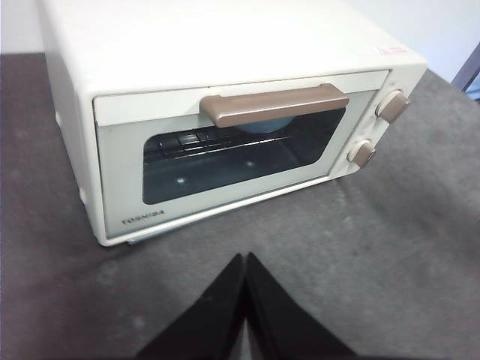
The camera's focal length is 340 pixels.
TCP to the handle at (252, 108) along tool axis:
0.156m
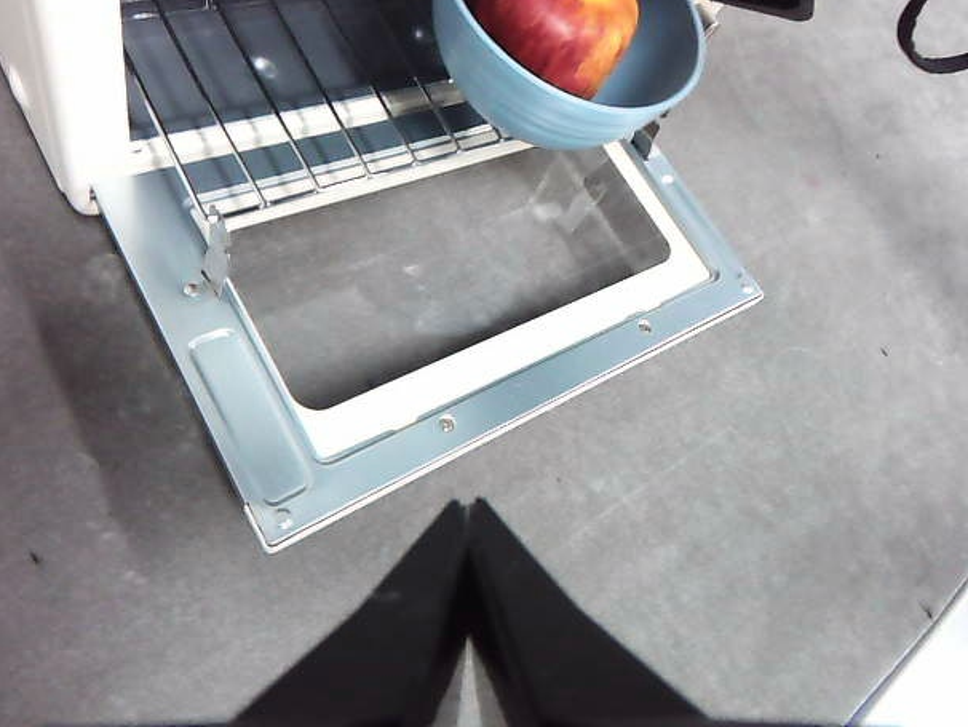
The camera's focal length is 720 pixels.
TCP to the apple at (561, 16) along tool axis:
0.221m
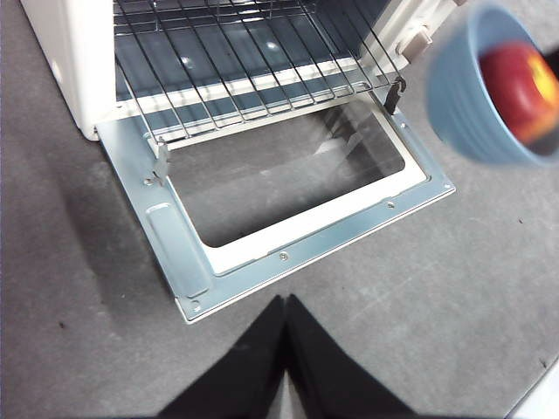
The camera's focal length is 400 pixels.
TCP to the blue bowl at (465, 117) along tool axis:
0.174m
